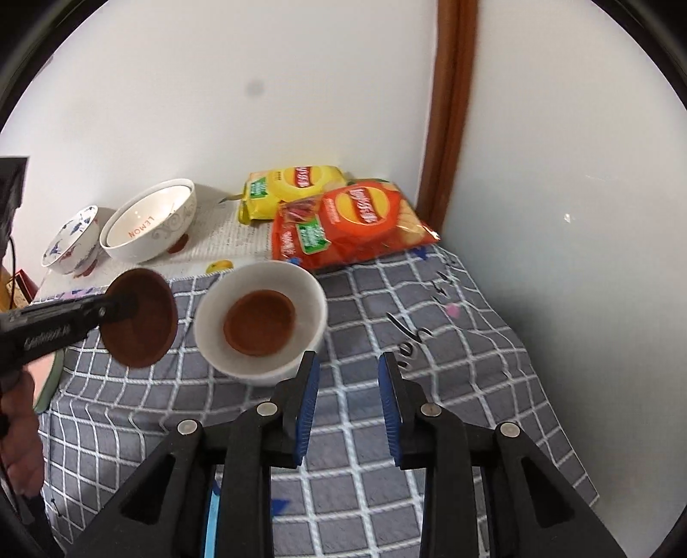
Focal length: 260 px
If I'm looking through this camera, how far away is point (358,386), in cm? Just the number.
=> 21
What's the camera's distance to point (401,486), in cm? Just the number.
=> 17
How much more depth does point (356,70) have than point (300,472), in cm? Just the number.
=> 15
